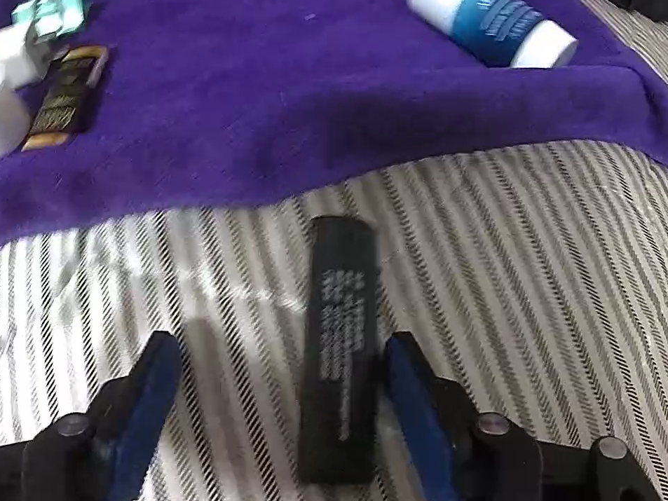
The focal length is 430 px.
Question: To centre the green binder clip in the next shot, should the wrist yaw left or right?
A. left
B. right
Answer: A

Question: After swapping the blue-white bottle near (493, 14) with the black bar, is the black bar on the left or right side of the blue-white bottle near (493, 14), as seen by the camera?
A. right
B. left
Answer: A

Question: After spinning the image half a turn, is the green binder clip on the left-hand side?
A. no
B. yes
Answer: A

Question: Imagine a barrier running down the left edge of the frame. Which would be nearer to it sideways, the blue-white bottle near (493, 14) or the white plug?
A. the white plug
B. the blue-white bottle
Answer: A

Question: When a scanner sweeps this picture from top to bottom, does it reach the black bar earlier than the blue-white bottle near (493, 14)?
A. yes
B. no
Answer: B

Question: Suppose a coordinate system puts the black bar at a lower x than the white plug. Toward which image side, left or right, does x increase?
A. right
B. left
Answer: B

